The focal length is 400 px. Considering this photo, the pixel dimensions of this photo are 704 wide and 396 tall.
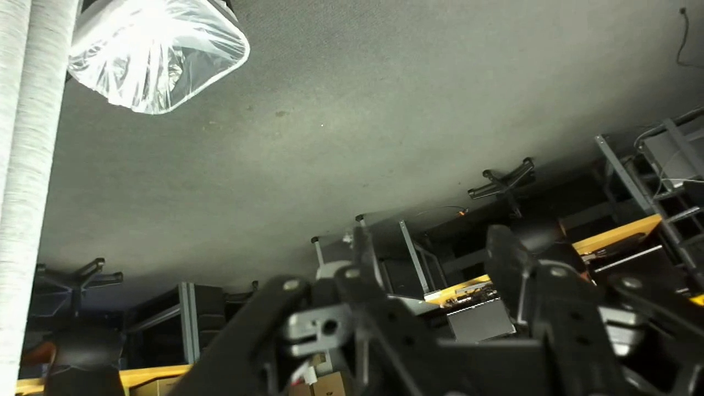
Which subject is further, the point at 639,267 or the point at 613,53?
the point at 639,267

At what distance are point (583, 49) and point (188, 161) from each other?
2.40m

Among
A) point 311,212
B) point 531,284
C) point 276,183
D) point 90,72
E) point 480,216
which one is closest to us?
point 531,284

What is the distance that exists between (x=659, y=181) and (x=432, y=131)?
2.58 meters

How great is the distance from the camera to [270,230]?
11.784ft

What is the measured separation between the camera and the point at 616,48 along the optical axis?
2.42 metres

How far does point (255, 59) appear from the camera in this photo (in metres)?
1.82

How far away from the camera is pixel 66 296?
140.70 inches

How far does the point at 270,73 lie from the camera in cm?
192.1

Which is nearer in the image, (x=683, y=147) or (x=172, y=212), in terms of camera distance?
(x=172, y=212)

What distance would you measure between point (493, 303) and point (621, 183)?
5.630 ft

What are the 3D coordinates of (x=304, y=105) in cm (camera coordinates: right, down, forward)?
(-26.4, -51.2, 218.7)

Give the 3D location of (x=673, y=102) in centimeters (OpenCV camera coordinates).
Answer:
(257.5, -78.6, 325.1)

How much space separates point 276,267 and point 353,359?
4.58 meters

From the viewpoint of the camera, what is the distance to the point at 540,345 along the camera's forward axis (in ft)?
0.31

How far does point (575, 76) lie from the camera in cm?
257.8

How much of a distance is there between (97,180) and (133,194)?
259mm

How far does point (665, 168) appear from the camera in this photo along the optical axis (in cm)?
360.9

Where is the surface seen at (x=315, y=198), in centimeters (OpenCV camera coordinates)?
(-30.2, -1.1, 322.1)

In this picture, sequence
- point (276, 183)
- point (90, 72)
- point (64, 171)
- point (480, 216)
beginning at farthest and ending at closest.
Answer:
point (480, 216) > point (276, 183) > point (64, 171) > point (90, 72)

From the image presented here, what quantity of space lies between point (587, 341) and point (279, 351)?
7.3 cm

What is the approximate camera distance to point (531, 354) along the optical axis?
92 millimetres

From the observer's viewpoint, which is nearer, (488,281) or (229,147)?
(229,147)
